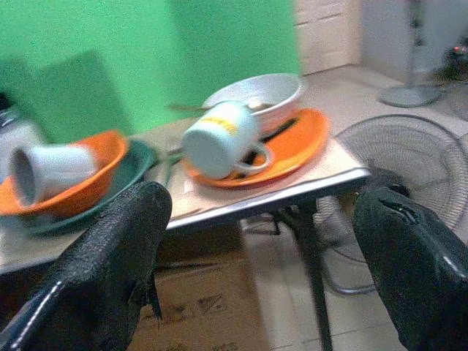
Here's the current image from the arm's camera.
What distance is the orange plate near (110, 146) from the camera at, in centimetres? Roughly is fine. 46
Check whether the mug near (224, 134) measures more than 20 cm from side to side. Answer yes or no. No.
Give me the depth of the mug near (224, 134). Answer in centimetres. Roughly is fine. 34
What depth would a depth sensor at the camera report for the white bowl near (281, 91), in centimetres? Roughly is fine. 49
